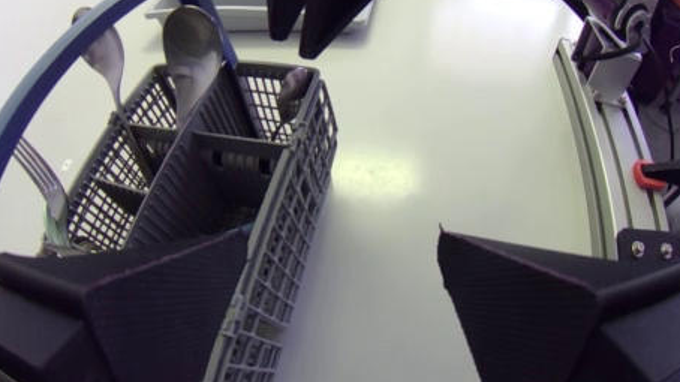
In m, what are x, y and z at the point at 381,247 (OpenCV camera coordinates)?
(0.033, 0.047, 0.275)

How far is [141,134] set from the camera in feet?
0.727

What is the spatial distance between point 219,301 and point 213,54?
146mm

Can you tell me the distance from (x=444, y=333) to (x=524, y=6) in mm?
523

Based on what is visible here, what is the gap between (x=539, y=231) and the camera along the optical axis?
0.870ft

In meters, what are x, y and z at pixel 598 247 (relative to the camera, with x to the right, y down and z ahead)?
(0.228, 0.058, 0.236)

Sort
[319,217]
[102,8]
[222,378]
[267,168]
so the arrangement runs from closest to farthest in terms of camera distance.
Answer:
[102,8], [222,378], [267,168], [319,217]

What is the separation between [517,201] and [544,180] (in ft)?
0.139

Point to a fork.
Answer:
[33,177]

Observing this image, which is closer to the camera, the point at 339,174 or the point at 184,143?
the point at 184,143

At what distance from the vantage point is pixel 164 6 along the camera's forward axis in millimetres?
454

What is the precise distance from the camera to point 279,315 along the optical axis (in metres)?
0.221

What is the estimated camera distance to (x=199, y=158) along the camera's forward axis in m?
0.222

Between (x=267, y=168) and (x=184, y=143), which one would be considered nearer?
(x=184, y=143)

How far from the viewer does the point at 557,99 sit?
1.118 feet

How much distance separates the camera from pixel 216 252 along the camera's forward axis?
8.9cm

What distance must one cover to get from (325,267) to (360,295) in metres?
0.036

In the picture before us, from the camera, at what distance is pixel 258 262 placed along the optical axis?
0.167 m
